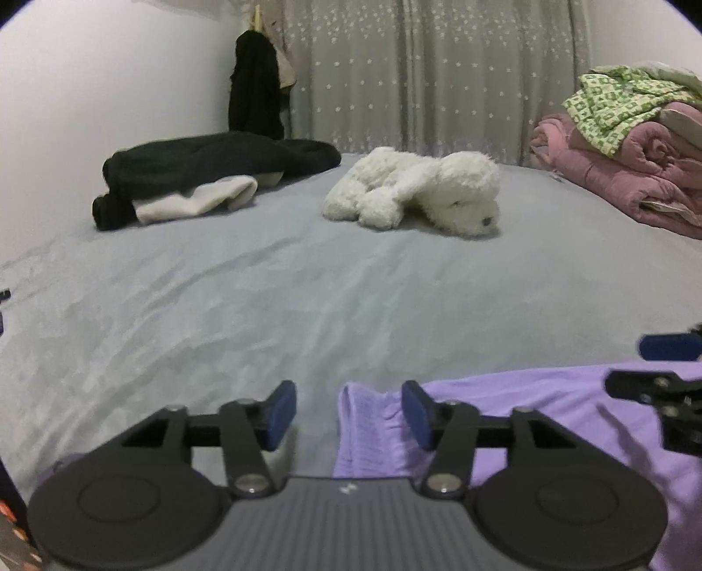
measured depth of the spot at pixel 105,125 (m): 1.04
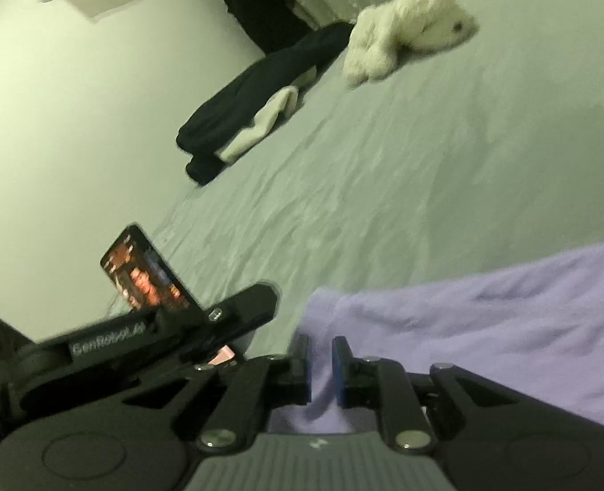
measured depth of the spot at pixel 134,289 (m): 0.28
